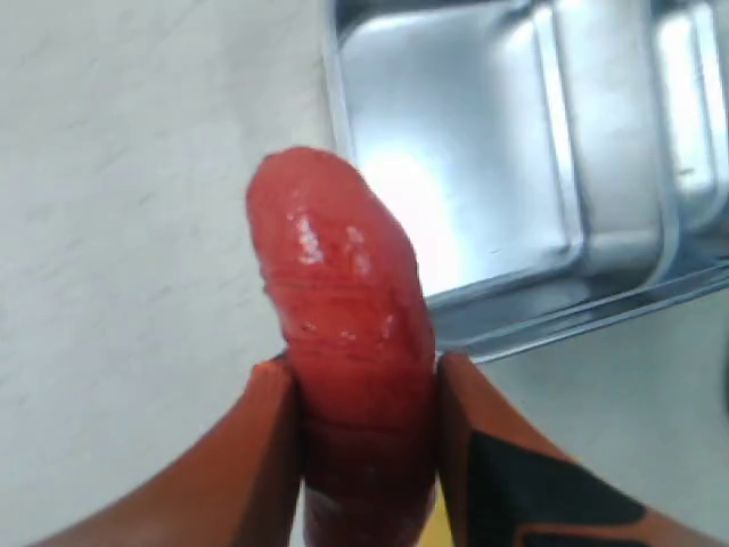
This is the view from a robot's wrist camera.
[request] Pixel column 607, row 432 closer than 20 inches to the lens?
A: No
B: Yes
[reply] B
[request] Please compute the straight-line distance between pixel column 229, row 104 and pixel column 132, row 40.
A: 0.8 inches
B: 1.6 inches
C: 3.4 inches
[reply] B
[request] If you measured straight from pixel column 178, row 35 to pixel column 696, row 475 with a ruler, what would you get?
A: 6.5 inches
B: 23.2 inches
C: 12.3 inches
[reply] C
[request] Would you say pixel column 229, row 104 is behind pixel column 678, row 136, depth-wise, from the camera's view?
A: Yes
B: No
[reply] B
